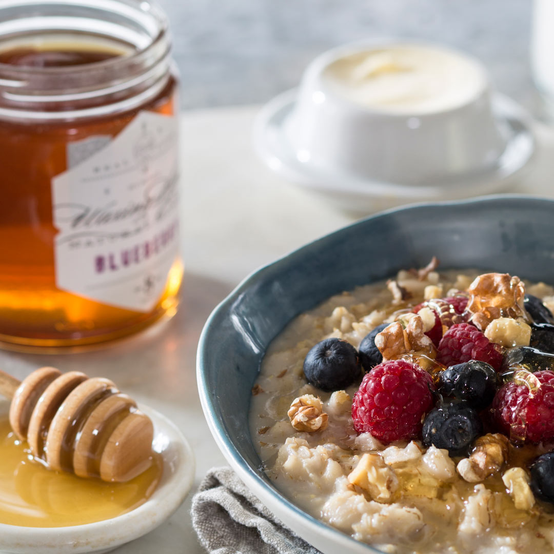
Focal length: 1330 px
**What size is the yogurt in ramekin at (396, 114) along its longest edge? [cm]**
8.0

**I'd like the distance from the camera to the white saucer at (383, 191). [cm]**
50.2

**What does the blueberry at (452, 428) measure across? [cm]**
1.5

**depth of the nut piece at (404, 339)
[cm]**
36.2

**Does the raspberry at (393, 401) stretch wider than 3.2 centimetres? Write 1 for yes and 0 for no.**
0

